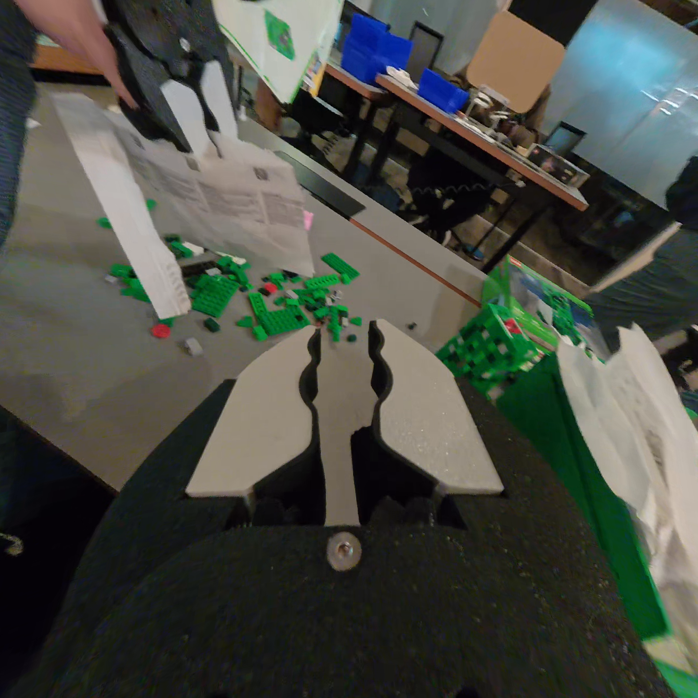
* **nearer item, the spot at [421, 152] vs the spot at [0, 317]:** The spot at [0, 317].
* **real distance the spot at [0, 317] to the spot at [421, 152]:** 4.39 m.
* **distant one of the spot at [580, 41], the spot at [569, 230]:** The spot at [569, 230].
* **nearer the camera, the spot at [585, 43] or the spot at [109, 451]:** The spot at [109, 451].
* **the spot at [569, 230] → the spot at [109, 451] length:** 4.64 m.
* **depth of the spot at [303, 24]:** 0.48 m.
